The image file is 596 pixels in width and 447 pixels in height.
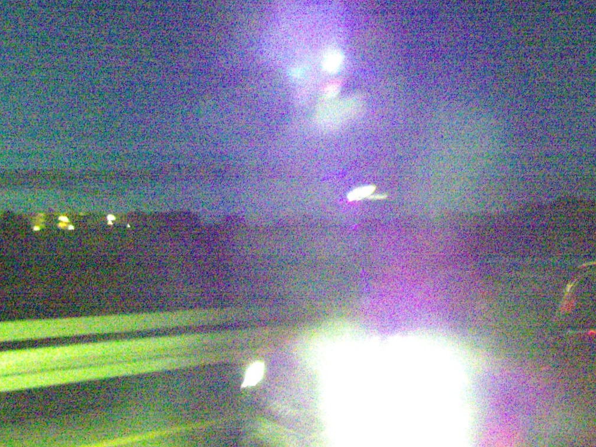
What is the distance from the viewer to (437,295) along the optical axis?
195 inches

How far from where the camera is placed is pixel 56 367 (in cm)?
5076

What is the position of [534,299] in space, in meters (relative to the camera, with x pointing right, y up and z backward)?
(2.40, -0.74, -5.70)

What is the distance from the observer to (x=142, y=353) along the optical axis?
5024 cm

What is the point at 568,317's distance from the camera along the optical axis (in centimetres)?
463

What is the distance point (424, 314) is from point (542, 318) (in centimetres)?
99

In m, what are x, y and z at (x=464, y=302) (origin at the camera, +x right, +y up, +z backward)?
(1.44, -0.65, -4.89)

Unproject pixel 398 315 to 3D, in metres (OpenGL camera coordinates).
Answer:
(0.81, -0.71, -4.60)

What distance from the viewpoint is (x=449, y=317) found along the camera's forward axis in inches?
173

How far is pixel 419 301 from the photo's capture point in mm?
4970

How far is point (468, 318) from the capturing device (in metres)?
5.26

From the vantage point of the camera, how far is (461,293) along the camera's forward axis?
460 cm

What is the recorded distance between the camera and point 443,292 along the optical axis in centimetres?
505
